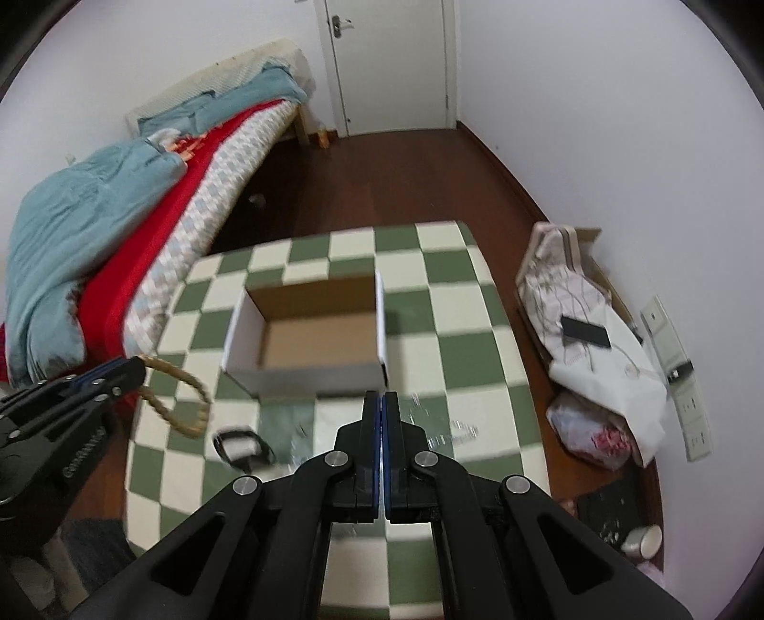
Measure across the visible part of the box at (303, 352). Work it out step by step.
Actual size: about 13.9 cm
Endpoints: (299, 282), (306, 396)
Size in the image = sqrt((306 - 299)^2 + (396 - 282)^2) = 114 px
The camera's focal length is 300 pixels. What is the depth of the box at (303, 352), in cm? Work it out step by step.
Distance from the camera = focal length * actual size / size in the image = 300 * 13.9 / 114 = 36.6 cm
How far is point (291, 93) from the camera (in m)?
1.345
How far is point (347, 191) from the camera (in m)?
1.400
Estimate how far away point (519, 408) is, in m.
0.301
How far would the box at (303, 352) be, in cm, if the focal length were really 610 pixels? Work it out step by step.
Distance from the camera = focal length * actual size / size in the image = 610 * 13.9 / 114 = 74.4 cm
